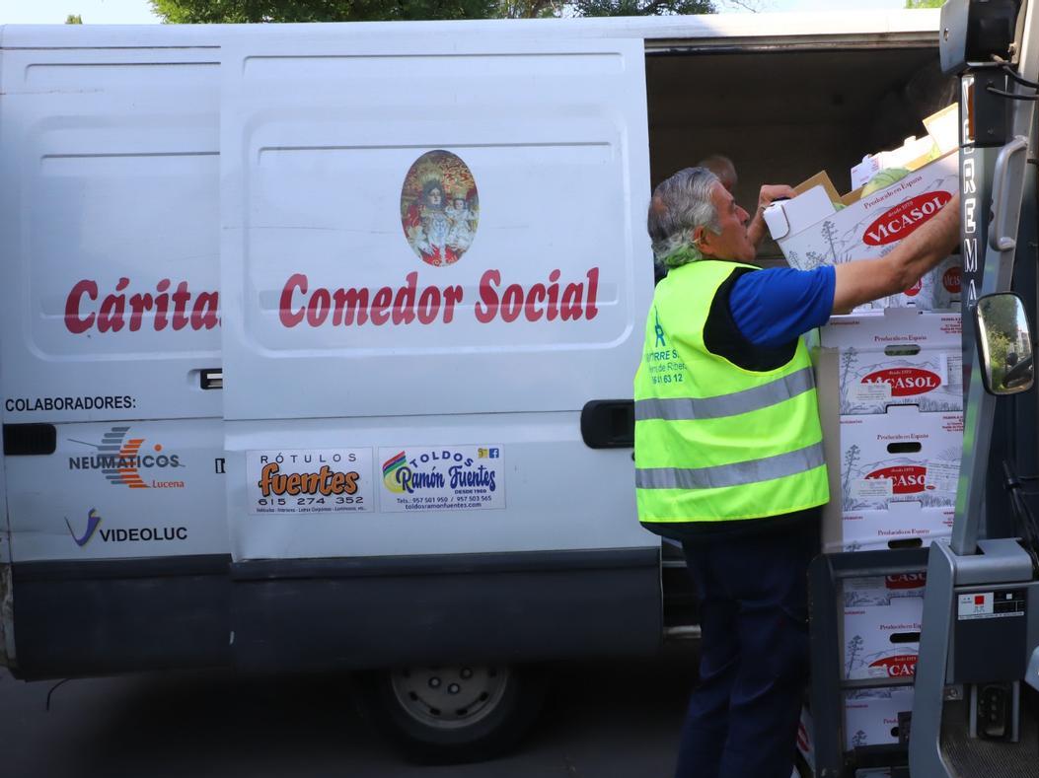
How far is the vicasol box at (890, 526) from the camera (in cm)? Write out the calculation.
Edges: (841, 528), (953, 520)
Physical size ≈ 29.1 cm
Size in the image = √((953 - 841)² + (528 - 520)²) = 112 px
Focal length ≈ 1140 px
Depth = focal length × physical size / size in the image = 1140 × 29.1 / 112 = 296.2 cm
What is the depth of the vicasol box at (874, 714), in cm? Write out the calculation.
Edges: (843, 710), (911, 710)
Physical size ≈ 17.3 cm
Size in the image = 911 - 843 = 68 px
Depth = focal length × physical size / size in the image = 1140 × 17.3 / 68 = 290.0 cm
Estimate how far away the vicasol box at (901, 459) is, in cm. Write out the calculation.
Edges: (839, 454), (961, 454)
Physical size ≈ 31.5 cm
Size in the image = 961 - 839 = 122 px
Depth = focal length × physical size / size in the image = 1140 × 31.5 / 122 = 294.3 cm
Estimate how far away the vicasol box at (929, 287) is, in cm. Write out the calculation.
Edges: (887, 299), (960, 299)
Physical size ≈ 20.8 cm
Size in the image = 960 - 887 = 73 px
Depth = focal length × physical size / size in the image = 1140 × 20.8 / 73 = 324.8 cm
